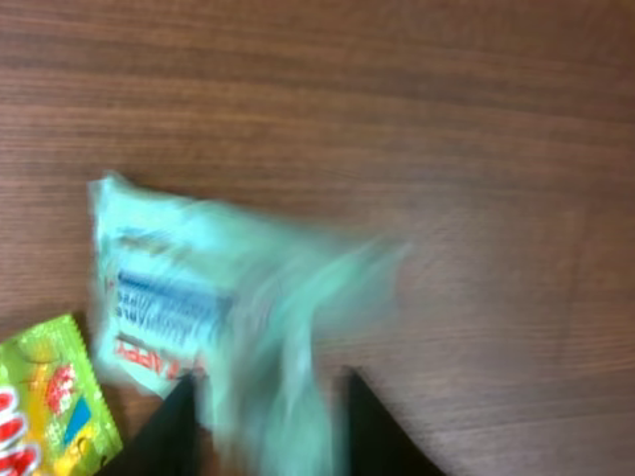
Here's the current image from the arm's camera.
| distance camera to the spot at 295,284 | 20.3 cm |
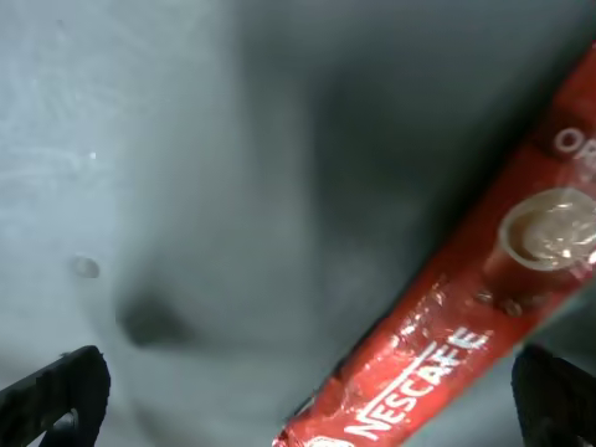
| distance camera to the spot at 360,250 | 8.0 cm |
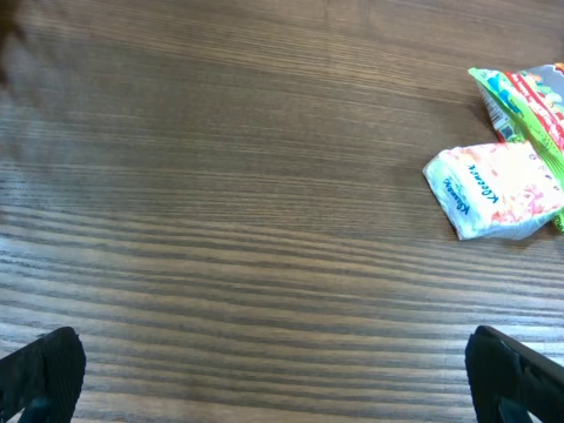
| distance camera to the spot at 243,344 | 19.1 cm |
